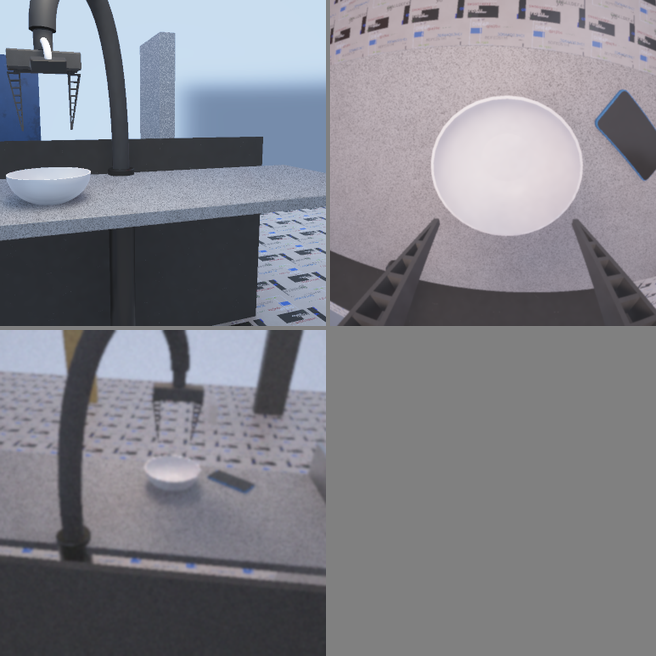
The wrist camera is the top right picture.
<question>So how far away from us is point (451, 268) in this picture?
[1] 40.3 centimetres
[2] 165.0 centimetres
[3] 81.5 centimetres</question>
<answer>1</answer>
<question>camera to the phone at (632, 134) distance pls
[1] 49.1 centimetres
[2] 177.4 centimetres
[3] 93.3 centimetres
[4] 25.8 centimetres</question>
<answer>4</answer>
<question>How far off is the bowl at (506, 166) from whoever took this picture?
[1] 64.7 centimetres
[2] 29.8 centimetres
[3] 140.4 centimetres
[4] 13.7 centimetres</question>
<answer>2</answer>
